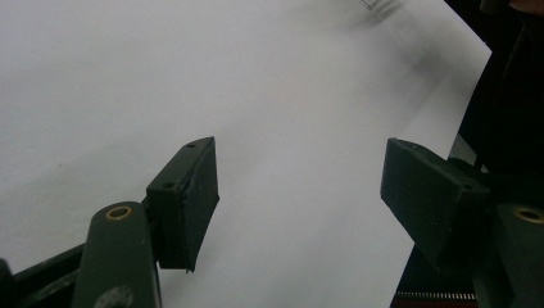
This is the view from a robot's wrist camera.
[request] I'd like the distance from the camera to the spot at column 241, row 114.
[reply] 19.0 cm.
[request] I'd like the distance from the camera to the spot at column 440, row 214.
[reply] 7.7 cm.
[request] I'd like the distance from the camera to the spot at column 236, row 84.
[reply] 19.8 cm.
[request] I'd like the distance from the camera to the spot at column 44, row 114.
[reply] 13.7 cm.
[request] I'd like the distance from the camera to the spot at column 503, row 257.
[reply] 5.9 cm.
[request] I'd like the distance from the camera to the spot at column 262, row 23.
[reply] 23.9 cm.
